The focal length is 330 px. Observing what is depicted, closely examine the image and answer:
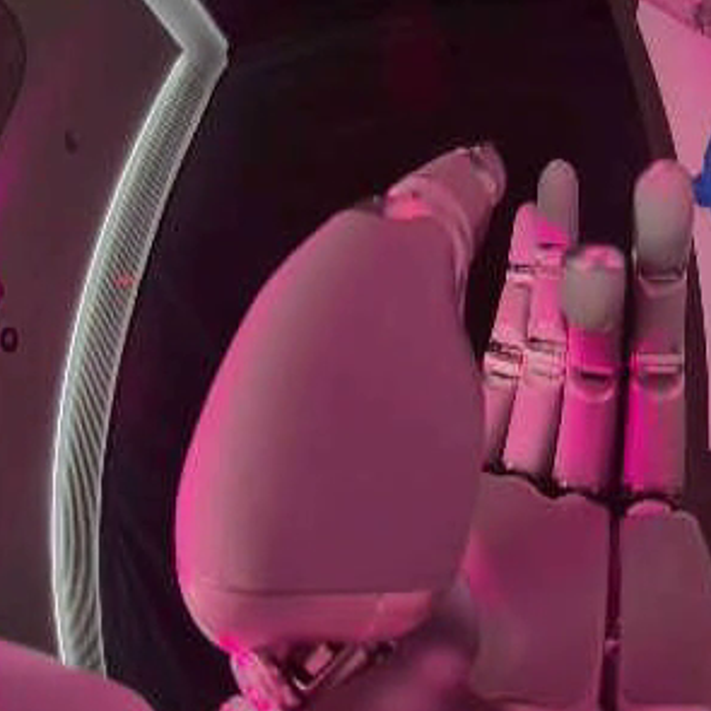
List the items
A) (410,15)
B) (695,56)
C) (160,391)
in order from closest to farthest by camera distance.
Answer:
1. (695,56)
2. (410,15)
3. (160,391)

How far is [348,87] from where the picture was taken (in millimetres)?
985

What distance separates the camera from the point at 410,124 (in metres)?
0.881

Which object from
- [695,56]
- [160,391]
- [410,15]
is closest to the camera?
[695,56]

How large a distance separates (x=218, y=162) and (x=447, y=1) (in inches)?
40.15

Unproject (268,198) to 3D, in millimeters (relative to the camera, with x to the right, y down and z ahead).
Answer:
(-313, -415, 1071)

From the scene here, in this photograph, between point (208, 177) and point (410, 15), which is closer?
point (410, 15)

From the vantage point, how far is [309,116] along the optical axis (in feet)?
3.401

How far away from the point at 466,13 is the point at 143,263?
1475 mm

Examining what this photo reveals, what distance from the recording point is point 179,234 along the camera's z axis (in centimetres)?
123.5

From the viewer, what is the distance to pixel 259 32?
1215 mm

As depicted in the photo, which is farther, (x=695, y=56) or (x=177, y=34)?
(x=177, y=34)

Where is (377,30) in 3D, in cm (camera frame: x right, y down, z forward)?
(3.0, -94.5, 95.8)

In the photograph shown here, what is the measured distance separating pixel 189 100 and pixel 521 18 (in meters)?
1.381

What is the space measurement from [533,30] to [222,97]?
4.259ft

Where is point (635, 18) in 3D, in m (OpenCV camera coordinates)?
(0.307, -0.305, 0.191)

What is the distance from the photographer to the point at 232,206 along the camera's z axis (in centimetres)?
113.6

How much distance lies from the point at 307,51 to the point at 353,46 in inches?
8.33

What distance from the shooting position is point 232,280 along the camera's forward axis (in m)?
1.094

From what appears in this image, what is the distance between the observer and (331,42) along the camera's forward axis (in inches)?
40.71

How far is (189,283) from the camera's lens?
118.7cm

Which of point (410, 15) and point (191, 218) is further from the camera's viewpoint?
point (191, 218)

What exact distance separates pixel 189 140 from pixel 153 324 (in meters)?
0.635
